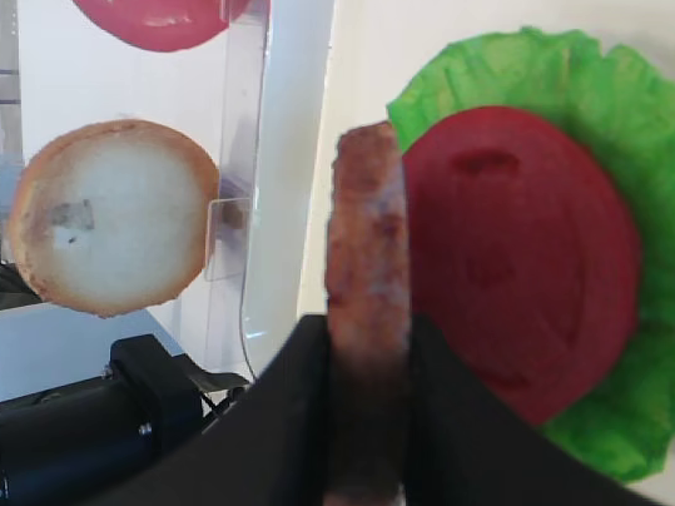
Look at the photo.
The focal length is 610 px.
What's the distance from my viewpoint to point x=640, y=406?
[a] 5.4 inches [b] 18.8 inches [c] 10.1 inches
[a]
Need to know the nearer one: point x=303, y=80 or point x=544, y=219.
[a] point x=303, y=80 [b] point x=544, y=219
[b]
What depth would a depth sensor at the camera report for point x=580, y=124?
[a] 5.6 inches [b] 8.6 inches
[a]
